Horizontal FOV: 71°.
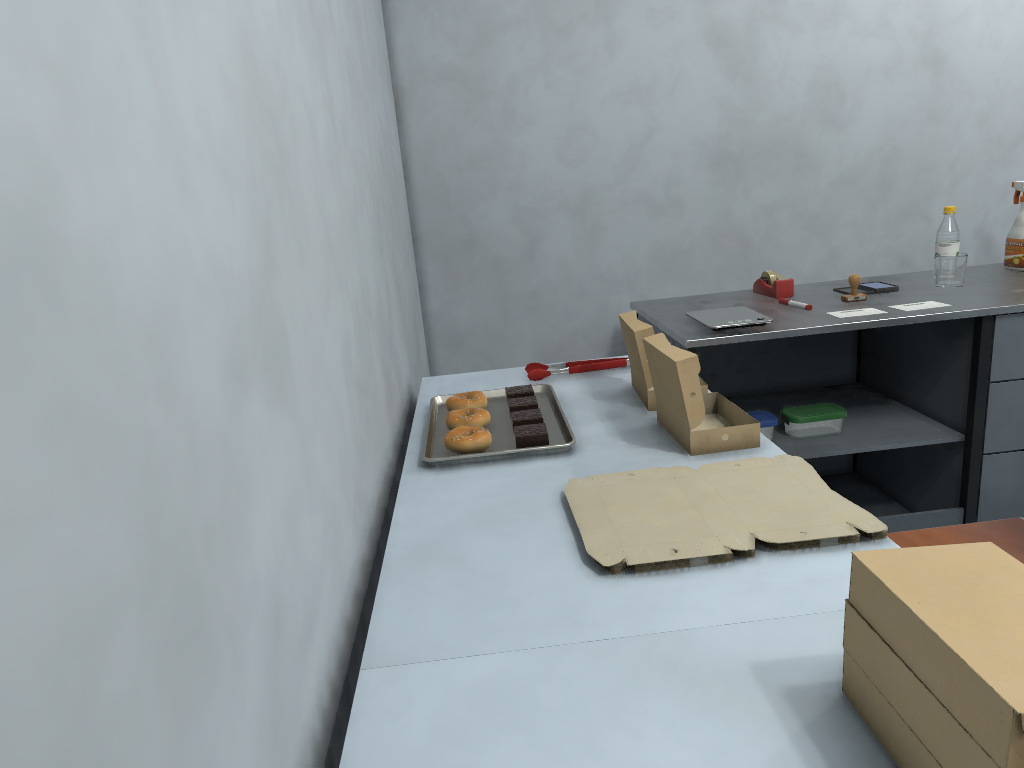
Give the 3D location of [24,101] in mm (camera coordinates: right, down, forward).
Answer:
(-213, -124, 312)

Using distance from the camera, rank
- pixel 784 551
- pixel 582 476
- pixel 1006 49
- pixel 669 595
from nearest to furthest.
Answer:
pixel 669 595 → pixel 784 551 → pixel 582 476 → pixel 1006 49

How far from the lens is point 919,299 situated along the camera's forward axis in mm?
1949

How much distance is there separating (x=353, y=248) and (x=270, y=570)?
27.22 inches

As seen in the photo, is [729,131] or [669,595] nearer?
[669,595]

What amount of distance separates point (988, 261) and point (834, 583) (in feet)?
7.48

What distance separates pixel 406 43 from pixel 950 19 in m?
1.75

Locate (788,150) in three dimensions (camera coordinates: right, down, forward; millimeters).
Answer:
(921, -778, 2370)

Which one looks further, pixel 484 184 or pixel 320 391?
pixel 484 184

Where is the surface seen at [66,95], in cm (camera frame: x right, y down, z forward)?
(-21.7, -14.0, 34.6)

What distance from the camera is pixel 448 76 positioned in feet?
7.35

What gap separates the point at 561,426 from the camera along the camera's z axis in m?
1.35

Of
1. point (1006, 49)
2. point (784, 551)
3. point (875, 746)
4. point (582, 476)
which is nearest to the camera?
point (875, 746)

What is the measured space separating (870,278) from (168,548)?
7.904 ft

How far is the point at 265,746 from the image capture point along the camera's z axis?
0.52m

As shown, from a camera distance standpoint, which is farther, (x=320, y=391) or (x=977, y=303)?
(x=977, y=303)

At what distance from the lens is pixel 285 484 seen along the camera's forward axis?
63.7 cm

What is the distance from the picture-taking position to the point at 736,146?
92.71 inches

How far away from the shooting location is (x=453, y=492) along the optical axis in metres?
1.11

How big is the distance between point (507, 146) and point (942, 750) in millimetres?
2111

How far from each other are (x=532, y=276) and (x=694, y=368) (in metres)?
1.36

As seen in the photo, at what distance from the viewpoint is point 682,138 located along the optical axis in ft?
7.67

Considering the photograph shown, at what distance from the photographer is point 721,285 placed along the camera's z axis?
2.48m
